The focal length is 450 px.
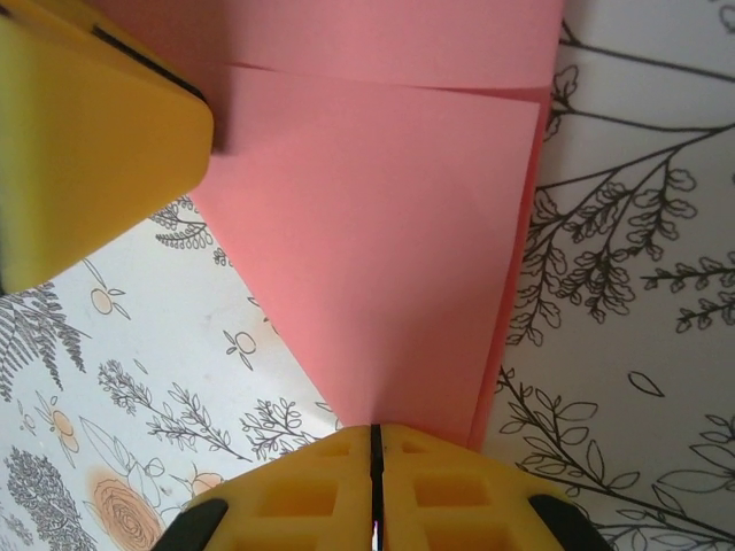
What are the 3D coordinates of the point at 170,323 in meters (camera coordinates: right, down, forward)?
(-0.052, 0.012, 0.116)

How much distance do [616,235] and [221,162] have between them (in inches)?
2.86

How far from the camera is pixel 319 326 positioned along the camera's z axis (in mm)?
93

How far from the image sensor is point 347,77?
74 mm

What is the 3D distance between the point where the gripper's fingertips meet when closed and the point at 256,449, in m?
0.04

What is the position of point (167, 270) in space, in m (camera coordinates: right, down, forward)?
(-0.050, -0.001, 0.110)

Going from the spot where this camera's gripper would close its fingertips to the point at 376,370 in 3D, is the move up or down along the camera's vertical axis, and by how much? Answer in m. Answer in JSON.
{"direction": "up", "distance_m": 0.017}

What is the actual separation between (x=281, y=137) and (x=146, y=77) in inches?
0.95

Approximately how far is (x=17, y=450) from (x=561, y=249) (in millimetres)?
227

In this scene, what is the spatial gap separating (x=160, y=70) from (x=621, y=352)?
9.3 centimetres

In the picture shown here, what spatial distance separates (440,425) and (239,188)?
2.42 inches

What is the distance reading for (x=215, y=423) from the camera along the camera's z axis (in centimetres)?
12.1

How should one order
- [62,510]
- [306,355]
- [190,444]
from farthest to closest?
[62,510] > [190,444] > [306,355]

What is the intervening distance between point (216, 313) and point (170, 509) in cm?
8.3

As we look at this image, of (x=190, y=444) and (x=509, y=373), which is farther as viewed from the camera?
(x=190, y=444)

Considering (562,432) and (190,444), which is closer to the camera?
(562,432)

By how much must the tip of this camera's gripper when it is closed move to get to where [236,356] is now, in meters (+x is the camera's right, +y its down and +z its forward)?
(-0.034, -0.016, 0.015)

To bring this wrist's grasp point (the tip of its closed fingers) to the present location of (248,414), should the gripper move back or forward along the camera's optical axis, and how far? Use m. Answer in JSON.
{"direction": "forward", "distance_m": 0.020}

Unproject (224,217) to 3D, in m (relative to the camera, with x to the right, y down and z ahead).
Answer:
(-0.031, -0.012, 0.095)

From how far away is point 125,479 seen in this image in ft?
0.50

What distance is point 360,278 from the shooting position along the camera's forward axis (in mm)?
84

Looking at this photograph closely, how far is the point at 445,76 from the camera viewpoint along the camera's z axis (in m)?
0.07

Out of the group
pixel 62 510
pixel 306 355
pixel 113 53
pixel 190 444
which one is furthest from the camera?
pixel 62 510

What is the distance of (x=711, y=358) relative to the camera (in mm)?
64

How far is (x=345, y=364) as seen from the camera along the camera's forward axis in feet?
0.30

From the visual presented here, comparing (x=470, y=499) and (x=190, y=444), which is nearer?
(x=470, y=499)

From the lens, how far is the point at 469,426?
0.09 metres
